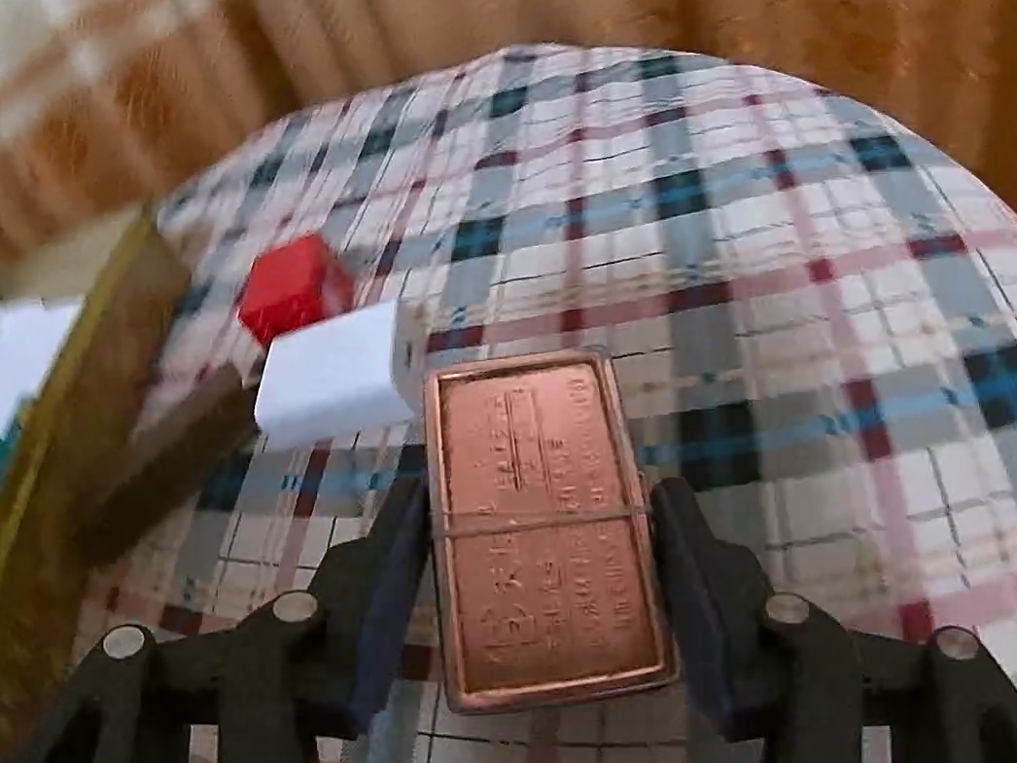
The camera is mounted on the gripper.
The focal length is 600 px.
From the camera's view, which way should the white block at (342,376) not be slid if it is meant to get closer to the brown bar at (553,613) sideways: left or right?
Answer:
left
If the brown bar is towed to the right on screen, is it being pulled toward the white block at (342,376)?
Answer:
no
